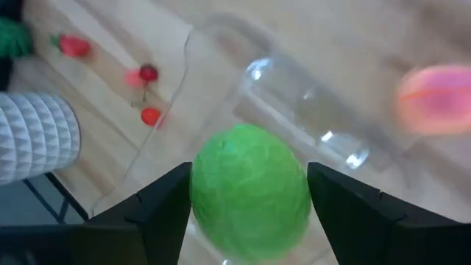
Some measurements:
1. Quick check: fingertips to the strawberry located at (72, 45), along the approach axis, how far?
[A] 0.26 m
[B] 0.07 m
[C] 0.13 m
A
2. What left-right shift would put the TCP in line with the strawberry located at (72, 45)?
[A] 0.24 m to the left
[B] 0.24 m to the right
A
3. How far should the fingers shift up or down, in the wrist frame, to be in line with the strawberry located at (72, 45)?
[A] 0.05 m up
[B] 0.05 m down
A
4. Would the hand remain short of the red cherry located at (148, 71) following a 0.5 m forward move along its axis?
[A] No
[B] Yes
A
